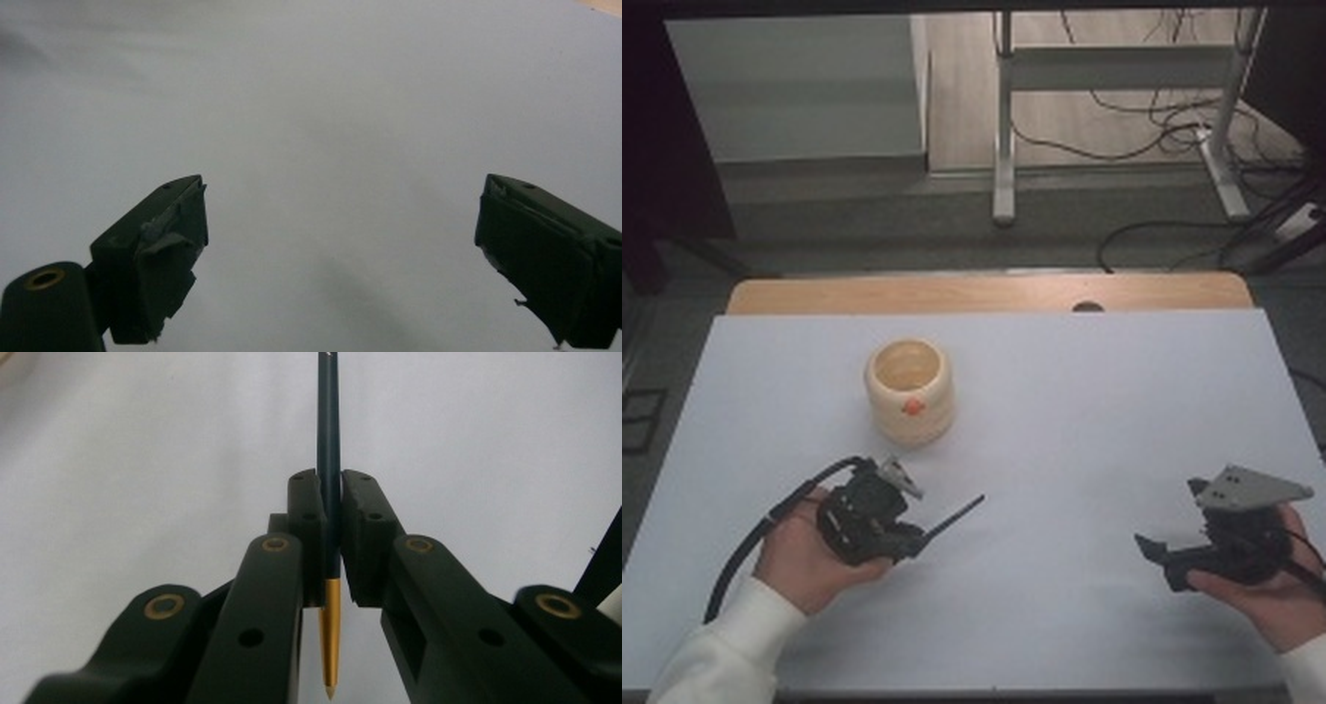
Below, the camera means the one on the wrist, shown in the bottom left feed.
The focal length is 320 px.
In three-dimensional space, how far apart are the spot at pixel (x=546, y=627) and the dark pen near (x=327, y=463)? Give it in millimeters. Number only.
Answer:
75
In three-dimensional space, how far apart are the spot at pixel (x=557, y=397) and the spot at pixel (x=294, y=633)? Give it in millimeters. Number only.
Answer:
205
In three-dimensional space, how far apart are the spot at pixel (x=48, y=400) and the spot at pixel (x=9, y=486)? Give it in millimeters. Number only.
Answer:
41
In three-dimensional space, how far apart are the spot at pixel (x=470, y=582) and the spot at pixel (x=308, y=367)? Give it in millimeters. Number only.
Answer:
134
